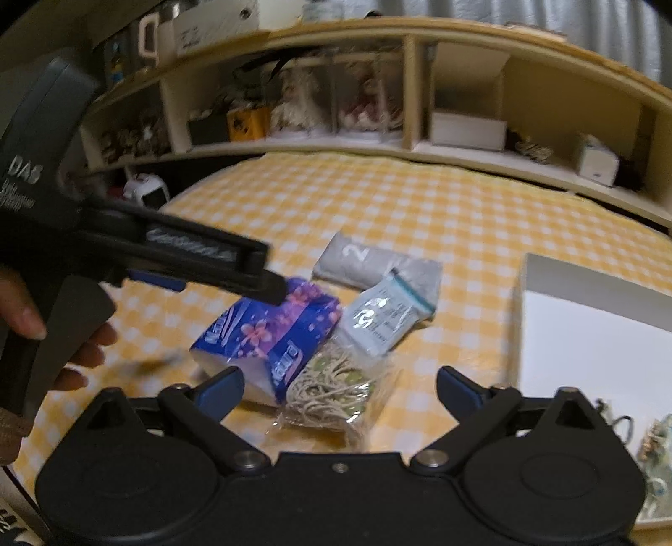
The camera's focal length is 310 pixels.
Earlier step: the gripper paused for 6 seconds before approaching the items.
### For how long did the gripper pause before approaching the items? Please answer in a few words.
6 seconds

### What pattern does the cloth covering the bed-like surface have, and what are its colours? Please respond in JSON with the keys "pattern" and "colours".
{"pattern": "checked", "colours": ["yellow", "white"]}

### How far into the scene is point (x=346, y=240), counting from the camera? (in cm)
37.1

### Point (x=574, y=87) — depth? (in cm)
48.9

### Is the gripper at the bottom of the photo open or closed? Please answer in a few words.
The gripper is open.

### What depth would a depth sensor at the camera report for point (x=221, y=355)? (in cm)
22.0

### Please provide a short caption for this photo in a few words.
Gripper facing assorted packets on cloth

### Which sits closer to the camera, the pouch seen at (x=382, y=319) or the tissue pack seen at (x=269, y=332), in this frame?
tissue pack

